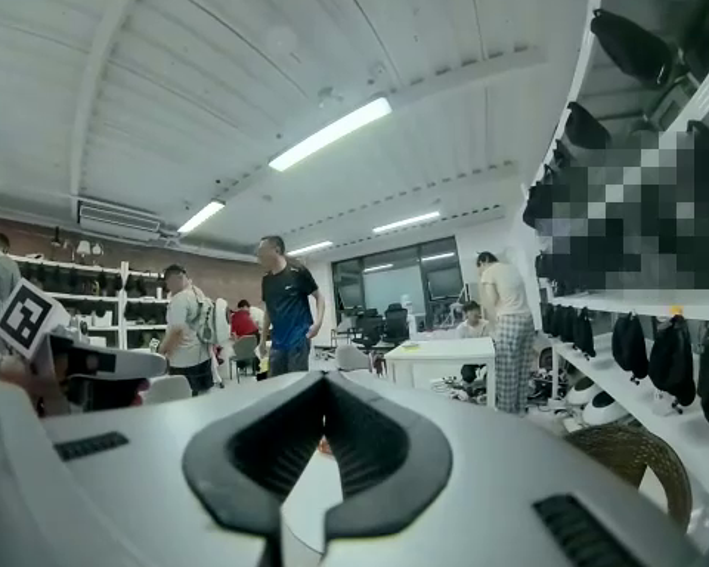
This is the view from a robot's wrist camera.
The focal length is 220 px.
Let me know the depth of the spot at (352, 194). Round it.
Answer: 3.3m
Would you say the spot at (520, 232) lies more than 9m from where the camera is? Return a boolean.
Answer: False
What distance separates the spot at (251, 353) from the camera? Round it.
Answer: 3.5m
